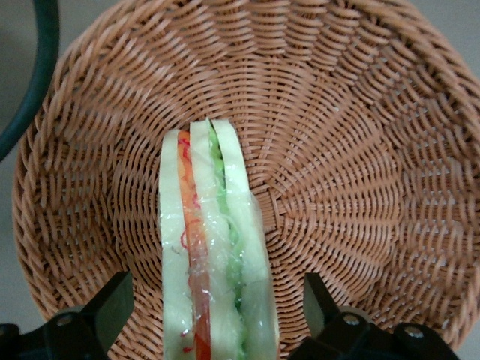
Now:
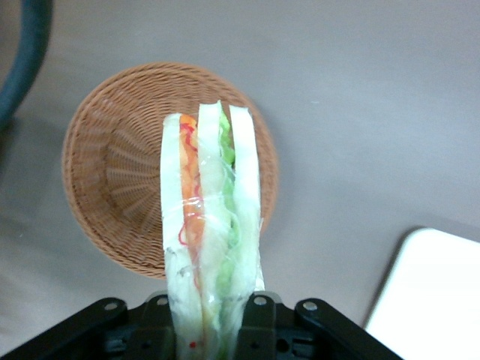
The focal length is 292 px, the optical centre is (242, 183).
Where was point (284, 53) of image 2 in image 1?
out of view
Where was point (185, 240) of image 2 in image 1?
moved
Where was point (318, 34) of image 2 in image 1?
out of view
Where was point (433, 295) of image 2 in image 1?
out of view
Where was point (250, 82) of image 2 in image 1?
hidden
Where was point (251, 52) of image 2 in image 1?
[461, 26]
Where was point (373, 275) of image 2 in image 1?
out of view
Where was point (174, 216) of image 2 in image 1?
moved
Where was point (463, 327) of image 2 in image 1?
out of view
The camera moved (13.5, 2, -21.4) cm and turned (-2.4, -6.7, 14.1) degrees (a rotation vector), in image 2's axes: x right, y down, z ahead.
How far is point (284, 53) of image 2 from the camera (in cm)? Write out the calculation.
In image 1: out of view, so can't triangulate
Depth by eye ≈ 39.6 cm
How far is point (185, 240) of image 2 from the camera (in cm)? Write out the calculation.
In image 1: it moved, so can't triangulate
Depth by eye ≈ 11.0 cm
